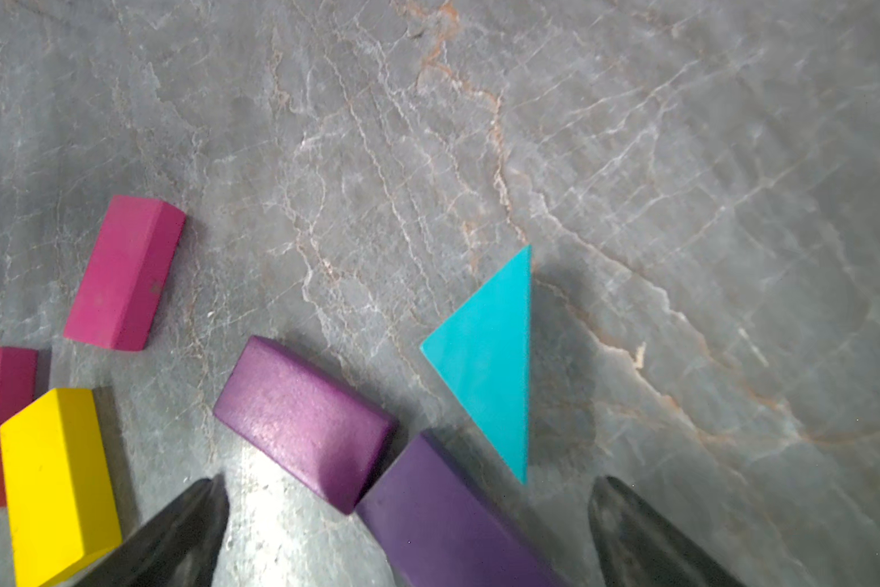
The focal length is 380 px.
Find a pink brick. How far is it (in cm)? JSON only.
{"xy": [114, 305], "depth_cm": 15.3}
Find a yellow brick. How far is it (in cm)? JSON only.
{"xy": [62, 509], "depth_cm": 13.7}
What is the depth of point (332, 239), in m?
0.154
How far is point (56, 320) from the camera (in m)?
0.178
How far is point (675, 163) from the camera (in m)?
0.130
